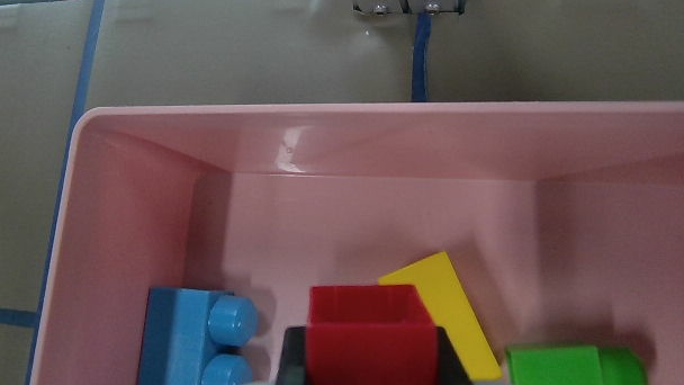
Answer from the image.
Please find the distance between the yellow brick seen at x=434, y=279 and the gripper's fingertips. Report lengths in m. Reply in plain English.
Straight-line range from the fingertips to the yellow brick seen at x=434, y=279: 0.108 metres.
